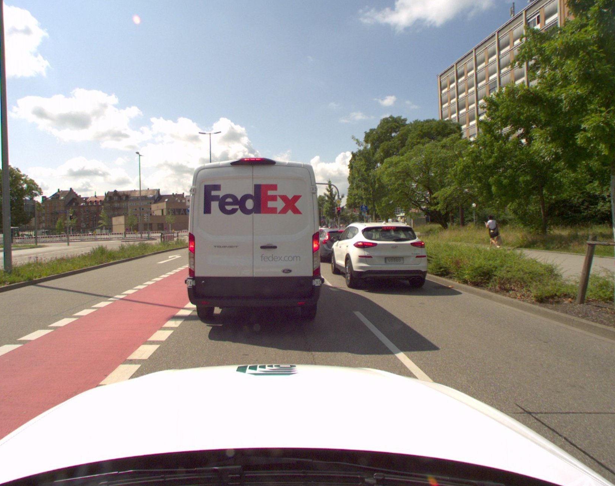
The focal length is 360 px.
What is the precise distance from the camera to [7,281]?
894cm

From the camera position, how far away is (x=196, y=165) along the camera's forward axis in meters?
5.17

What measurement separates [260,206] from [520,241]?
1703 centimetres

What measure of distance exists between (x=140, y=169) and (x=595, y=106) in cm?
5309

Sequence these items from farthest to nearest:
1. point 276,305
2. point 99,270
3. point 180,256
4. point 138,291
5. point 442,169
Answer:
point 442,169 > point 180,256 > point 99,270 > point 138,291 > point 276,305

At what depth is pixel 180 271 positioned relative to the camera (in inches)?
484

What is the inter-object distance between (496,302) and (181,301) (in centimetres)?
636

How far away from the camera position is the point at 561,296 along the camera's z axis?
7417 mm

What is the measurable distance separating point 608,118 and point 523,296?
3358 millimetres

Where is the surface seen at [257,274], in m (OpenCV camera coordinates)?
(-0.75, 0.44, 5.17)

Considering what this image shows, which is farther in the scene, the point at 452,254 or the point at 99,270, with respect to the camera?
the point at 99,270

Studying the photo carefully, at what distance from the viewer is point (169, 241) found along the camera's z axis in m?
27.2

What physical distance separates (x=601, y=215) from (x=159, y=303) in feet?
101

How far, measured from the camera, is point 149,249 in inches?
813

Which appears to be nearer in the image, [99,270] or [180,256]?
[99,270]

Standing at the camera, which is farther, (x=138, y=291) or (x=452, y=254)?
(x=452, y=254)

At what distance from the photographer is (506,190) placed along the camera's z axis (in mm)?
17223

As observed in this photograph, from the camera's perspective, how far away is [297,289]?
5.24 metres

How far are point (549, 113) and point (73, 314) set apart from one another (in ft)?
29.0

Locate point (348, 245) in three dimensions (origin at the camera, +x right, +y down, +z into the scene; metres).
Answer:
(0.98, 0.04, 9.76)

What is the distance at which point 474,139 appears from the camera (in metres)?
19.7

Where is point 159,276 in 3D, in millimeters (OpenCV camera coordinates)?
(-4731, 1046, 11080)

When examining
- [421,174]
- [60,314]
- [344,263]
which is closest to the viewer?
[60,314]
